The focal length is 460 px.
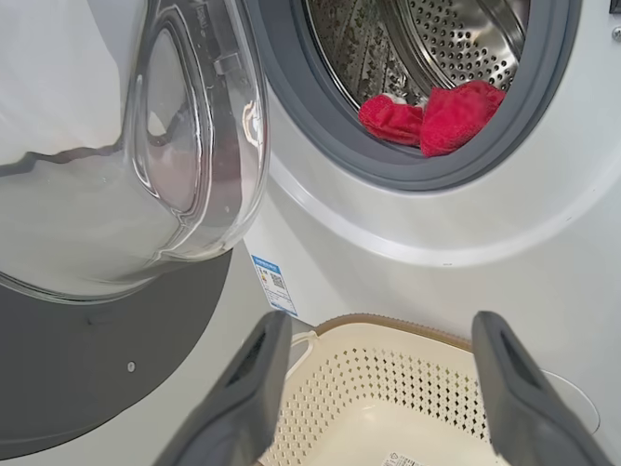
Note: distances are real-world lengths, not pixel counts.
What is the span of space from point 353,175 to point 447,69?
0.31 metres

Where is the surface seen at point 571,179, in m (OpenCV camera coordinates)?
(0.198, -0.041, 0.329)

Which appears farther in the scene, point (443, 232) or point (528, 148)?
point (443, 232)

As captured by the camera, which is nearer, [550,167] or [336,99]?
[550,167]

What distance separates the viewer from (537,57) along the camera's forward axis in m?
0.31

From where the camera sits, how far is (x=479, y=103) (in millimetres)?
451

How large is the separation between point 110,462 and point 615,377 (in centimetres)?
62.9

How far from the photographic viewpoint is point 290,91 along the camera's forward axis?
1.603 feet

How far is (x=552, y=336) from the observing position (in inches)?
15.49

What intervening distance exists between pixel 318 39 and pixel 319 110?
0.310 feet

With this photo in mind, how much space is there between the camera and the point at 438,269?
1.498 feet

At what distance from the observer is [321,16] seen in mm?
548

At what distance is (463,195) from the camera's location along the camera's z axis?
41.3cm

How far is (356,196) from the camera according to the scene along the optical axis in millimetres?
508

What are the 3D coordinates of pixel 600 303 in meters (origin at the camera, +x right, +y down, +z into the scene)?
(0.233, 0.057, 0.341)

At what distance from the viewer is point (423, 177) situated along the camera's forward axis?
432 millimetres

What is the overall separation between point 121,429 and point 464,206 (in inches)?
22.64

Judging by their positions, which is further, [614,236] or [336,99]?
[336,99]

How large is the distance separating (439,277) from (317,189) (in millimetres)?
178

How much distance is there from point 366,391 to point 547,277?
0.30 metres

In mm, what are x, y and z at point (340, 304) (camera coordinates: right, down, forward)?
(40, 97, 612)
